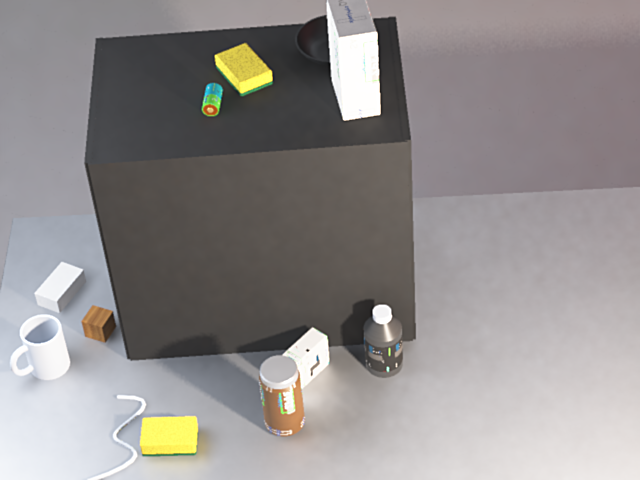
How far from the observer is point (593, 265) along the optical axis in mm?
2876

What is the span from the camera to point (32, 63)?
4.350 m

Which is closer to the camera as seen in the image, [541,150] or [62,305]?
[62,305]

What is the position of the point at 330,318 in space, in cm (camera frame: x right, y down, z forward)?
(1.8, 13.3, 272.5)

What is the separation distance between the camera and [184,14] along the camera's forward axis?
4465mm

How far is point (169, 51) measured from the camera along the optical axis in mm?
2640

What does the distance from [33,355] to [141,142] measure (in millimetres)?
468

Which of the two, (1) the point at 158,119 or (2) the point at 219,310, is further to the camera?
(2) the point at 219,310

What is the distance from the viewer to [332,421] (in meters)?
2.661

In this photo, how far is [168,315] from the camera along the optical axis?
270.3cm

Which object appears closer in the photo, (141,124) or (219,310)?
(141,124)

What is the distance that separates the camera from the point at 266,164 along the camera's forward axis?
247.0 centimetres

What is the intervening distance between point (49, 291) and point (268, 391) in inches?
20.55

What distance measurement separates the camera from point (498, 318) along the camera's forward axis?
2800 mm

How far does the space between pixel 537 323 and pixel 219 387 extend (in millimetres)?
560

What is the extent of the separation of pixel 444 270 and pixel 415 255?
0.212 ft

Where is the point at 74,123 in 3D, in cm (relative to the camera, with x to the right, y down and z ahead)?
(-63.5, -30.2, 416.3)
